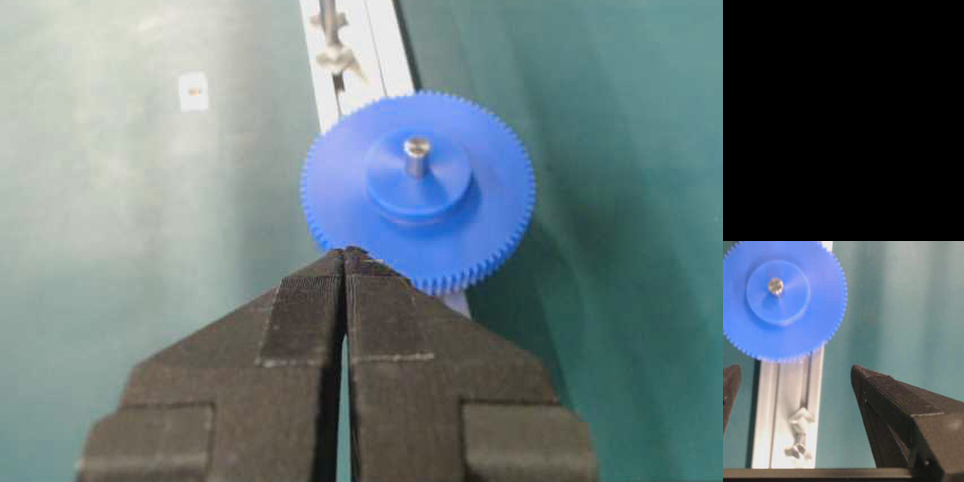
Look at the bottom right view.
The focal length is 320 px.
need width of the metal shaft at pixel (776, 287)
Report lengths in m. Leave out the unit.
0.014
